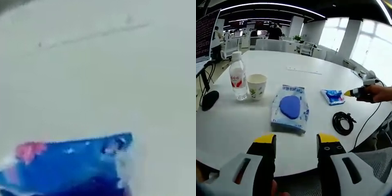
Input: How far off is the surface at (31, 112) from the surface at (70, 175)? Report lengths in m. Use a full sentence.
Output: Going straight from the surface at (70, 175) to the surface at (31, 112) covers 0.144 meters.
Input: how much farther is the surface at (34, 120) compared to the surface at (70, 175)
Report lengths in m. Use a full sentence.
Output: The surface at (34, 120) is farther from the camera than the surface at (70, 175) by 0.105 meters.
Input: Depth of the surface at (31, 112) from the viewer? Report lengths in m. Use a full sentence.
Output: The range from the camera to the surface at (31, 112) is 0.278 meters.
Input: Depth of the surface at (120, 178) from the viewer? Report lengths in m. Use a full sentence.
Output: The surface at (120, 178) sits 0.137 meters from the camera.
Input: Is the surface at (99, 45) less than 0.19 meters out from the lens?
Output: No.
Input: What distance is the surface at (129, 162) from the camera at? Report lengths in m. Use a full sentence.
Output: In camera coordinates, the surface at (129, 162) has a depth of 0.178 meters.
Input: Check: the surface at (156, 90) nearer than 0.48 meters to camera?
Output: Yes.
